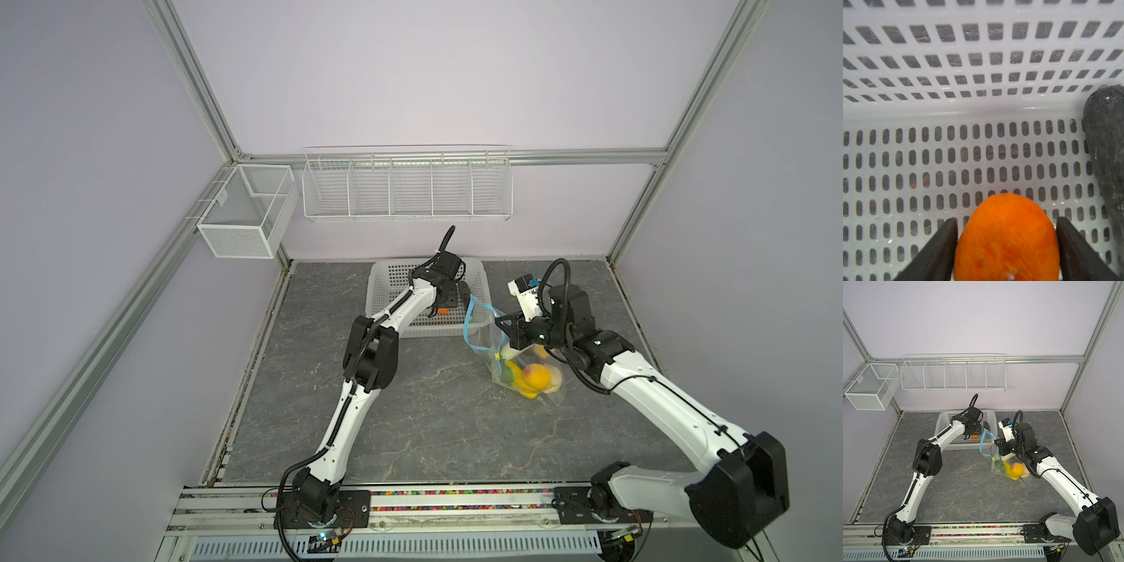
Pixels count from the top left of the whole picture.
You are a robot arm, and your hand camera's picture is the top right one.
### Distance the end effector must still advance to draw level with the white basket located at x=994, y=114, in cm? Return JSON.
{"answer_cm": 5.2}

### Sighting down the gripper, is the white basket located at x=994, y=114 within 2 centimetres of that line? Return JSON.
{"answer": false}

